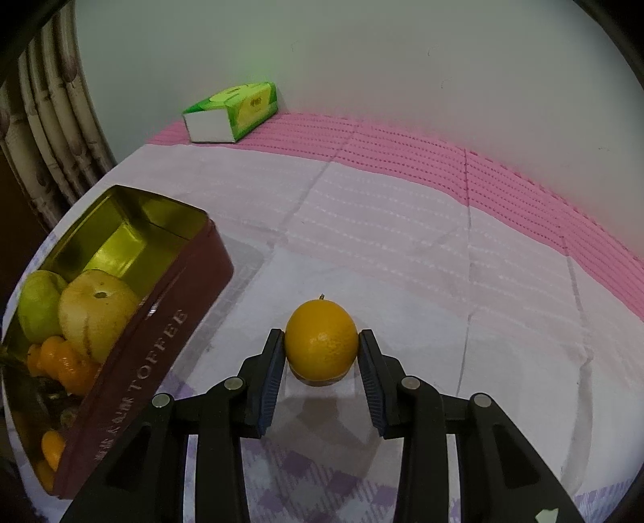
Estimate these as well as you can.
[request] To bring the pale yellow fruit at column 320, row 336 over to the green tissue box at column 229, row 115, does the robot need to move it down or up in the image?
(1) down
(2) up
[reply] (2)
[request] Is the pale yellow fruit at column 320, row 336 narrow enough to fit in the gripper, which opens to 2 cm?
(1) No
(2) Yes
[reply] (1)
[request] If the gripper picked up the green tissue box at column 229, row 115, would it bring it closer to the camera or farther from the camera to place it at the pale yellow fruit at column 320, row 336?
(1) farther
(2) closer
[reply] (2)
